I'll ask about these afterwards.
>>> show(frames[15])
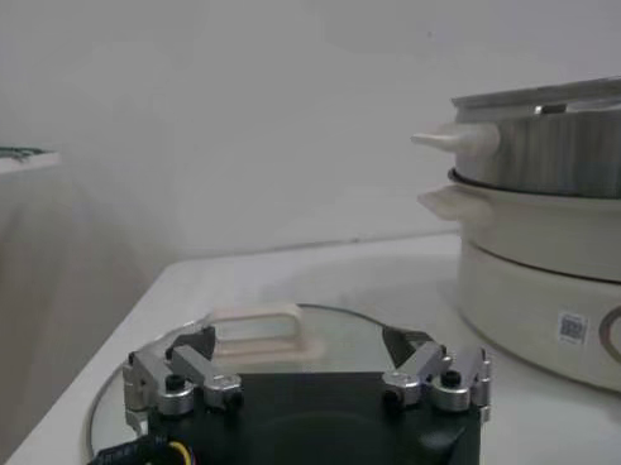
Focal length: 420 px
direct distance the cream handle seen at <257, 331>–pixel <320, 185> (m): 0.39
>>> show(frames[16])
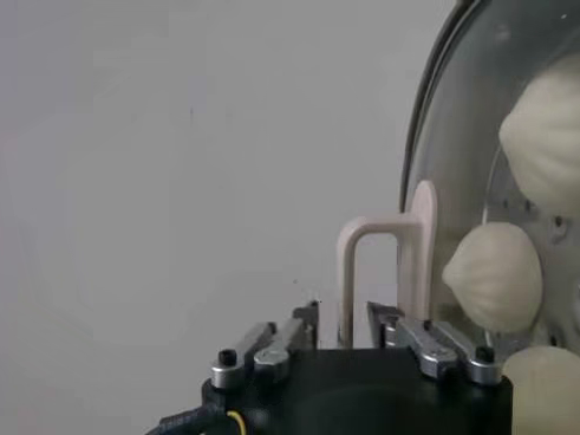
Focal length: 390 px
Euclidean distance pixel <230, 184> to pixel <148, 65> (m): 0.19
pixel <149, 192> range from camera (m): 0.53
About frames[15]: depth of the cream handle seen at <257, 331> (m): 0.35
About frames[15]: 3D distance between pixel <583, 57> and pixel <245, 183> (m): 0.56
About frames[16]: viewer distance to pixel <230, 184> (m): 0.52
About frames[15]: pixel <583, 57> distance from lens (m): 0.67
